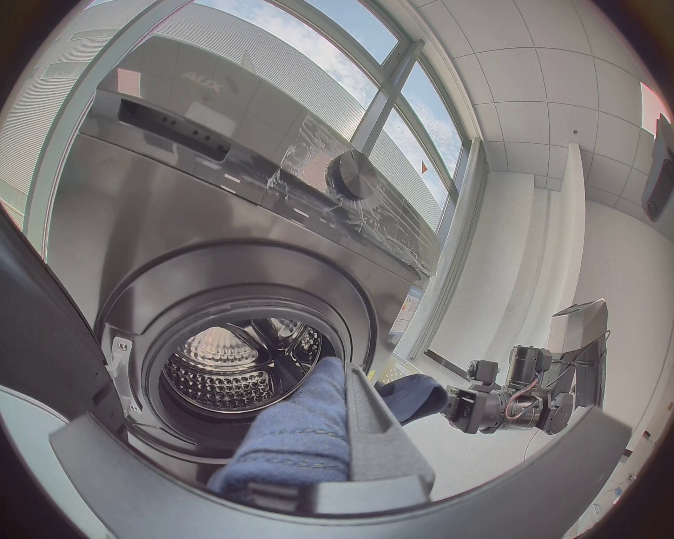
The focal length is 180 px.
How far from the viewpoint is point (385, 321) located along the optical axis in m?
0.331

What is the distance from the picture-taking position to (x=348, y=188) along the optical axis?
0.604ft

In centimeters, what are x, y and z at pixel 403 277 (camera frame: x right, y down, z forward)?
(12.0, 1.5, 31.9)

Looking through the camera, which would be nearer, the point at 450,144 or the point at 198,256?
the point at 198,256

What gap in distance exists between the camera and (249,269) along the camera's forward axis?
17.8 cm

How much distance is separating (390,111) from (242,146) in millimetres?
1473

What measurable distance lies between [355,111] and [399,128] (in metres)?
0.388

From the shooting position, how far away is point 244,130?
0.121 m

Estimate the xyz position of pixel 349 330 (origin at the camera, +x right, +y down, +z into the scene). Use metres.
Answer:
(0.021, 0.102, 0.295)

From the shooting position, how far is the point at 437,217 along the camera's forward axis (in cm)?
187.2

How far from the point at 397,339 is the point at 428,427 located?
99.2 cm

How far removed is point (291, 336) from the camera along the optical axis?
1.997 ft

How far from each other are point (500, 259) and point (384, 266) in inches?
95.64

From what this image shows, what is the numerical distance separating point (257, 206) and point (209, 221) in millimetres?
45

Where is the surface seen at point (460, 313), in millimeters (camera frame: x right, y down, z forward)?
(1531, 543, 1961)

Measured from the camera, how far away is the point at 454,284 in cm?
196.9

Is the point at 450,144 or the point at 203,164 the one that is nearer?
the point at 203,164

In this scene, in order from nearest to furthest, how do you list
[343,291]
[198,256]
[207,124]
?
[207,124], [198,256], [343,291]

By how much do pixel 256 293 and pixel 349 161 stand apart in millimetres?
178

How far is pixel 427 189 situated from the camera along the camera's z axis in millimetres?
1586

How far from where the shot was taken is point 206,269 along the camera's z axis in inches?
5.99

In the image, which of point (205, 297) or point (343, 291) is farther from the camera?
point (343, 291)

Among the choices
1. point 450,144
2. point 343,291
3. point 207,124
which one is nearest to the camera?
point 207,124
